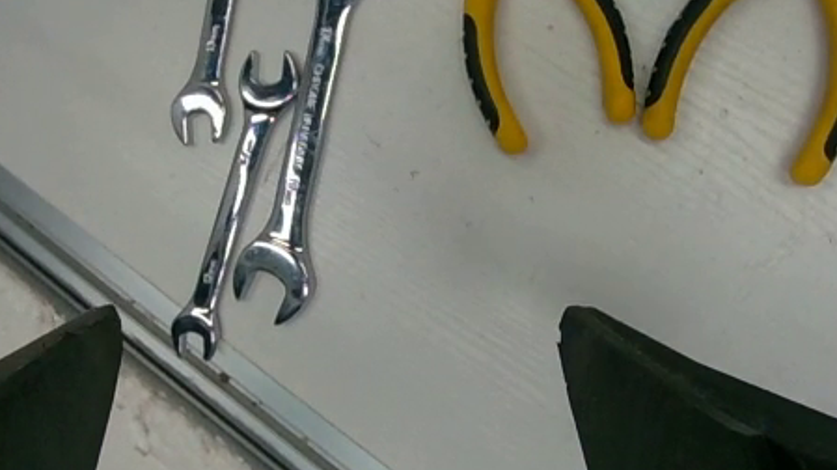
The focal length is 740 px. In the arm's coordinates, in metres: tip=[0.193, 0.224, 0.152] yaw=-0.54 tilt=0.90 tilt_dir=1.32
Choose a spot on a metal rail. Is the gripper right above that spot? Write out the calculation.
Metal rail: pixel (358, 459)
Spot straight below the gripper: (472, 270)
Offset right in the picture ≈ -0.052 m
Offset up in the picture ≈ -0.086 m
Picture right, in the arm's axes = (cos(yaw), sin(yaw)) = (cos(-0.54), sin(-0.54)) = (0.858, -0.514)
Picture up, in the arm's axes = (-sin(yaw), cos(yaw)) = (0.514, 0.858)
Move = offset right × picture right + offset up × picture up = -0.052 × (0.858, -0.514) + (-0.086) × (0.514, 0.858) = (-0.089, -0.047) m
New position = tip + move = (0.193, 0.224) + (-0.089, -0.047) = (0.104, 0.177) m
Distance to move = √((-0.089)² + (-0.047)²) = 0.101 m
Lined up (within 0.02 m)? 0.101 ≥ 0.02, so no
